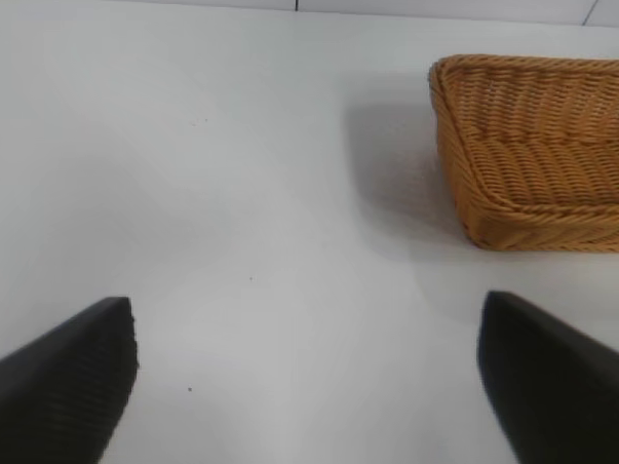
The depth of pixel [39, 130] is 50.6 cm.
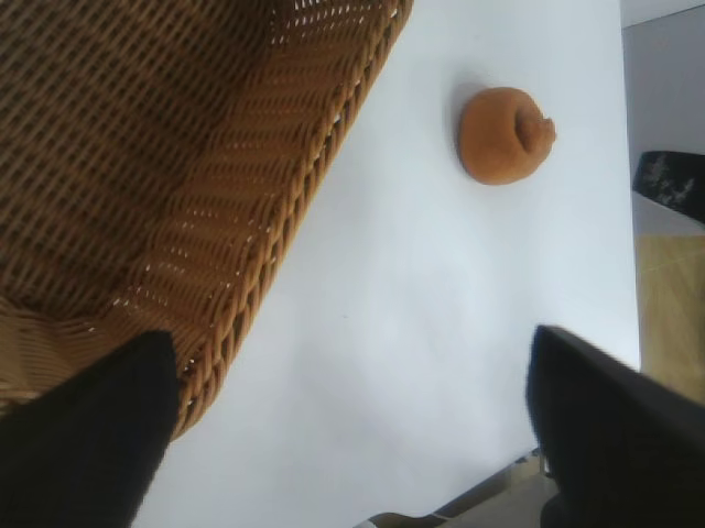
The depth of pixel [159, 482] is 30.9 cm.
